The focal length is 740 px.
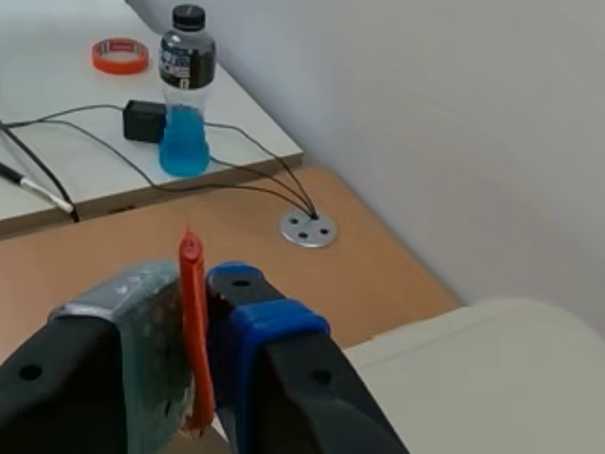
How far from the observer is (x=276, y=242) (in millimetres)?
927

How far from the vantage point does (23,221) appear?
887mm

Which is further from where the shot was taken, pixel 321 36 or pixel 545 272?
pixel 321 36

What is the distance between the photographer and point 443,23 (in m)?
0.817

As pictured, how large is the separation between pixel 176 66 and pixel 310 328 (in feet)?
2.724

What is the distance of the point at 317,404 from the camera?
0.082m

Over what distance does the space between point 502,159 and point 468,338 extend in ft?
1.004

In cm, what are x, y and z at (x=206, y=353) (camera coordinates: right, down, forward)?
(-1.6, 2.0, 11.8)

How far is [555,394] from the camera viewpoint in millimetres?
512

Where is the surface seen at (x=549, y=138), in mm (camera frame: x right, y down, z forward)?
(239, -85, 733)

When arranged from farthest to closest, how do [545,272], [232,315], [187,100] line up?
[187,100] → [545,272] → [232,315]

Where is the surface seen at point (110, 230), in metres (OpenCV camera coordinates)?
(-0.236, 0.005, 0.898)

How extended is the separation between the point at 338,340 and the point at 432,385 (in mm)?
318

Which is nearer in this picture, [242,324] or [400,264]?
[242,324]

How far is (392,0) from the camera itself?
0.876m

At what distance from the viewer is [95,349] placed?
0.093 metres

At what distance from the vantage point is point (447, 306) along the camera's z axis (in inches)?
34.83

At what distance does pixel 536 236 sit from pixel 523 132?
0.108 metres

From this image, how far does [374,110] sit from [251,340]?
875mm

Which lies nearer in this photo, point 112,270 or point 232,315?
point 232,315

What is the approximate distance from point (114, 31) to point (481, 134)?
737 mm

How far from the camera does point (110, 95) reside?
1114 mm

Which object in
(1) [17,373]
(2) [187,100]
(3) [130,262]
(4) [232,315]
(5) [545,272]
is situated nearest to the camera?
(1) [17,373]
